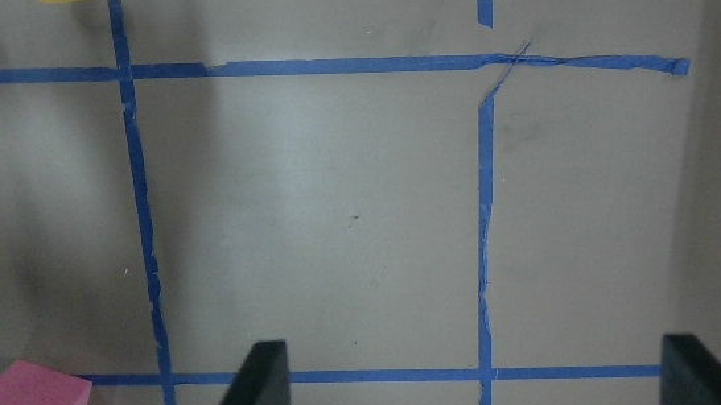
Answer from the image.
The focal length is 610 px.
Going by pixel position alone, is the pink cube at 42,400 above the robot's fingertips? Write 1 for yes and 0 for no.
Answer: 0.
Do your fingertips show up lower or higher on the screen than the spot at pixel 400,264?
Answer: Lower.
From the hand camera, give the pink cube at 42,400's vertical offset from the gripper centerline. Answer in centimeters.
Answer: Down by 16.0 cm.
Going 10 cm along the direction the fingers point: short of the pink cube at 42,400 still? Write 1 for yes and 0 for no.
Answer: 1
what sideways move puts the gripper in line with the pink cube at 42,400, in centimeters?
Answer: Left by 28.5 cm.
